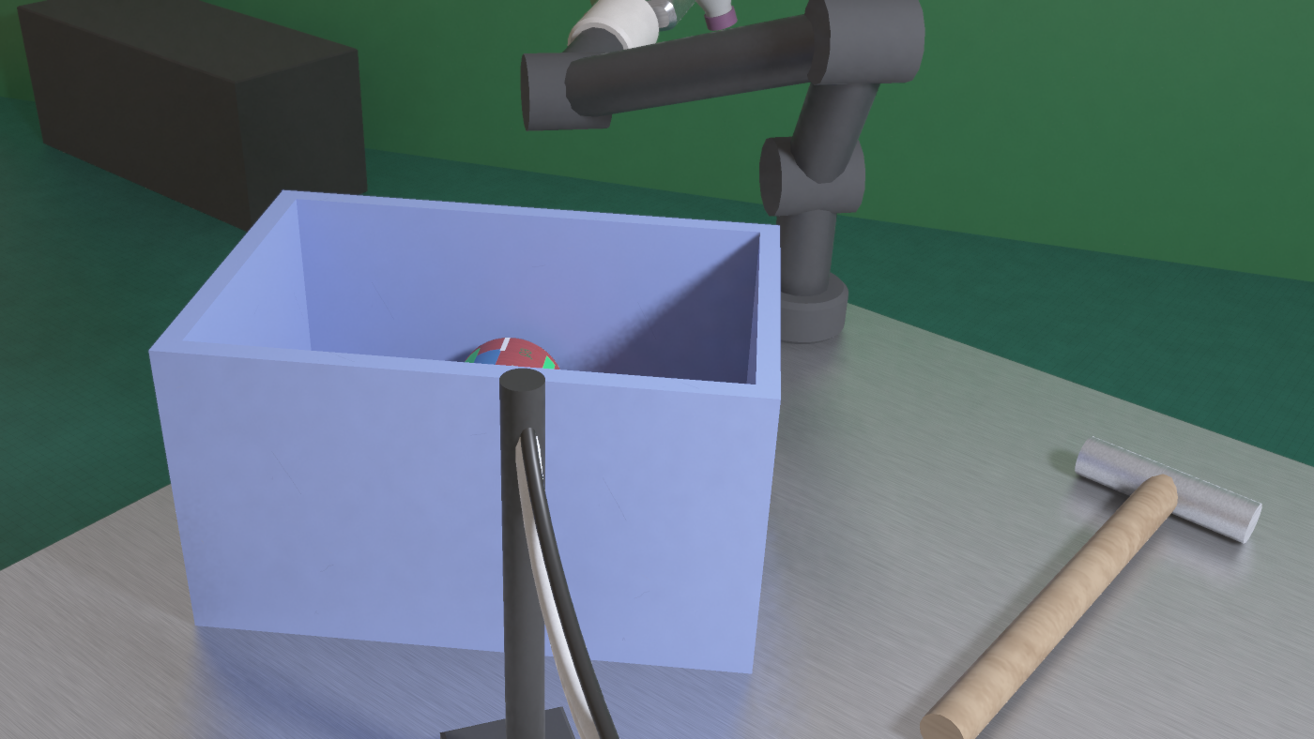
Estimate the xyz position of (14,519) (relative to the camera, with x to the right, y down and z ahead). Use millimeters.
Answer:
(-1077, 251, 2243)

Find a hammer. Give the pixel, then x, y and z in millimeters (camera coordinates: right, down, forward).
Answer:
[1085,578], at (240, 117, 750)

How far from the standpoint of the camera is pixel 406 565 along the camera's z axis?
0.69m

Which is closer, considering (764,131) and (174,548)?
(174,548)

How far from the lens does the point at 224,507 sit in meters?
0.68

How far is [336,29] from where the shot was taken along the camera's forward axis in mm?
3621

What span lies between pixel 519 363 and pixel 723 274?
132mm

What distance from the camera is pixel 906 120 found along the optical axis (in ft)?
10.96

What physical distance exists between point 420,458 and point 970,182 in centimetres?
291.4

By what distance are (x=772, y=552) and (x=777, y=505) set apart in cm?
4.9

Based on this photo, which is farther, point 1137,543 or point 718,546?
point 1137,543

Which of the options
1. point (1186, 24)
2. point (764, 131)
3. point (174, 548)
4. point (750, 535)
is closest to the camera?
point (750, 535)

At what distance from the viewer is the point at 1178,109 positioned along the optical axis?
316.2 centimetres

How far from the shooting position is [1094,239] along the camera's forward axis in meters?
3.36

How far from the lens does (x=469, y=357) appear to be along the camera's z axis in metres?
0.81

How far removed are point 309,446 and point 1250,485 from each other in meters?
0.61

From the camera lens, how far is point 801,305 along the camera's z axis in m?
1.00

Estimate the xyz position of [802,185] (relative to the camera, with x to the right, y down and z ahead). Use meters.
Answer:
(0.105, -0.132, 0.961)
